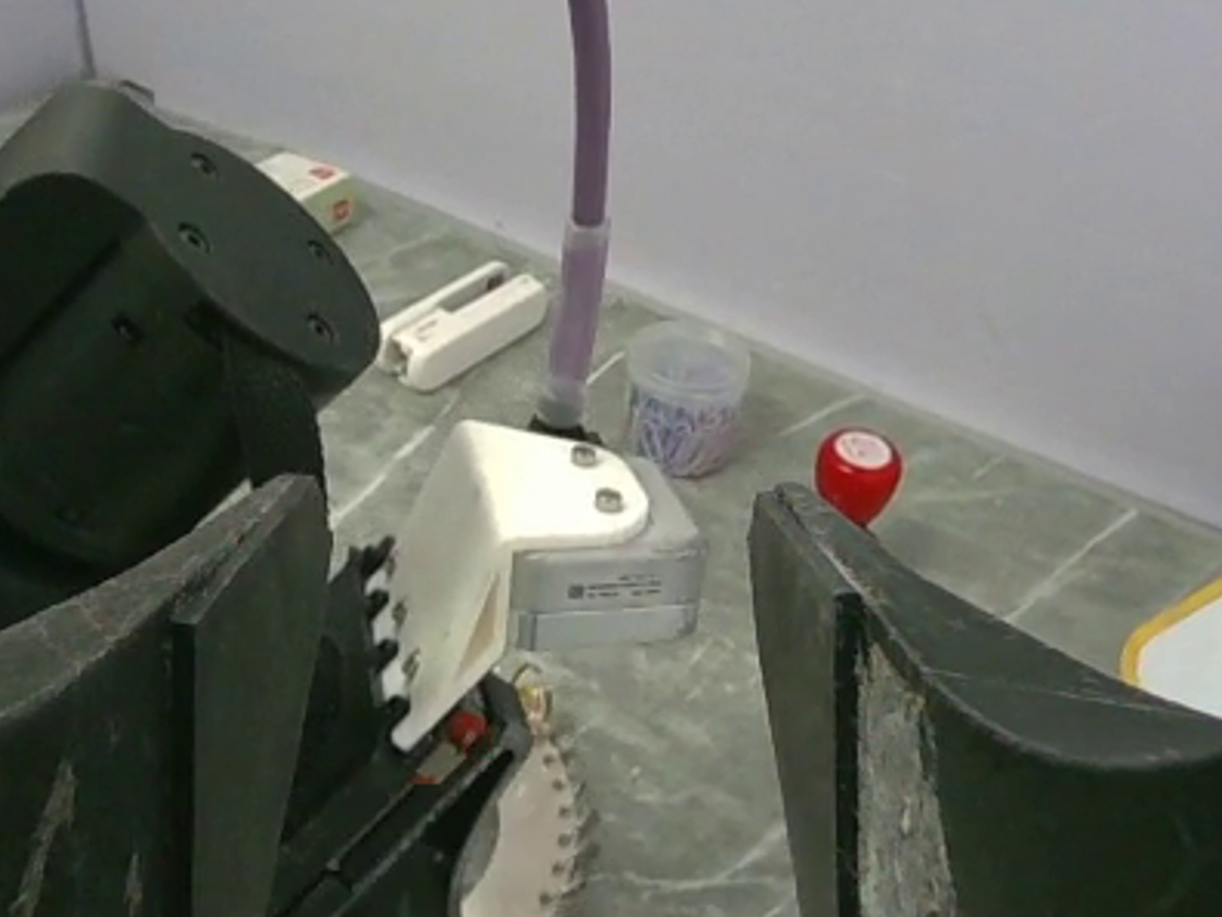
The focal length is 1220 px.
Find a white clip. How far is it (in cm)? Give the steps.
Location: (489, 310)
Endpoints: (386, 369), (534, 280)
Size in the image = √((534 − 386)² + (369 − 280)²) = 173 px
Real size ≈ 9.8 cm
Depth = focal length × real size / size in the image = 1220 × 9.8 / 173 = 69.1 cm
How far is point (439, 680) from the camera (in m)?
0.24
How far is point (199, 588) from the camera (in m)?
0.11
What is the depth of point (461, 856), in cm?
27.7
